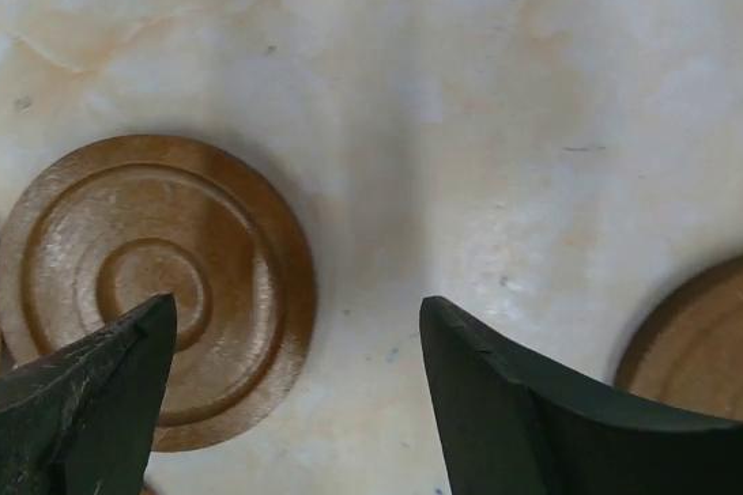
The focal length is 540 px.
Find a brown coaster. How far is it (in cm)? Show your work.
Position in the image: (131, 219)
Edge pixels: (23, 193), (298, 369)
Size in pixels = √((298 - 23)² + (369 - 193)²) = 326 px
True size ≈ 11.2 cm
Distance from the camera = focal length × true size / size in pixels = 540 × 11.2 / 326 = 18.6 cm
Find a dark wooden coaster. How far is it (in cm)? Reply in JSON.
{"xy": [685, 359], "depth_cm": 16.7}
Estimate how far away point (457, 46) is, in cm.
16.5
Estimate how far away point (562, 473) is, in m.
0.067
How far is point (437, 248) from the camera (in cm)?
17.7
